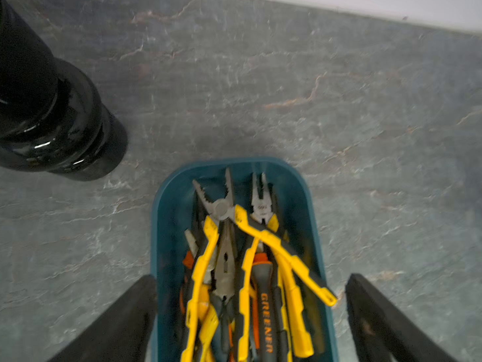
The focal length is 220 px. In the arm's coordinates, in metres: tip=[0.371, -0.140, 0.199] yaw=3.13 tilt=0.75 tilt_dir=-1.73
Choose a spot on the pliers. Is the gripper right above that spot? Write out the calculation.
Pliers: pixel (248, 268)
Where the gripper would land: (228, 252)
Gap right in the picture: about 0.020 m
Gap up in the picture: about -0.013 m
Picture right, in the arm's axes = (cos(yaw), sin(yaw)) = (cos(3.13), sin(3.13)) = (-1.000, 0.012)
Picture up, in the arm's axes = (-sin(yaw), cos(yaw)) = (-0.012, -1.000)
Move = gap right * picture right + gap up * picture up = 0.020 * (-1.000, 0.012) + (-0.013) * (-0.012, -1.000) = (-0.020, 0.013) m
Target = tip + move = (0.371, -0.140) + (-0.020, 0.013) = (0.351, -0.127) m
Length of the move = sqrt((-0.020)^2 + 0.013^2) = 0.024 m
Lined up (within 0.02 m)? 0.024 >= 0.02, so no
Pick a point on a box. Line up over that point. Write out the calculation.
Box: pixel (162, 227)
Where the gripper would land: (228, 252)
Gap right in the picture: about -0.067 m
Gap up in the picture: about 0.024 m
Picture right, in the arm's axes = (cos(yaw), sin(yaw)) = (cos(3.13), sin(3.13)) = (-1.000, 0.012)
Picture up, in the arm's axes = (-sin(yaw), cos(yaw)) = (-0.012, -1.000)
Move = gap right * picture right + gap up * picture up = -0.067 * (-1.000, 0.012) + 0.024 * (-0.012, -1.000) = (0.067, -0.025) m
Target = tip + move = (0.371, -0.140) + (0.067, -0.025) = (0.438, -0.165) m
Length of the move = sqrt(0.067^2 + (-0.025)^2) = 0.072 m
Lined up before the move (within 0.02 m)? 0.072 >= 0.02, so no
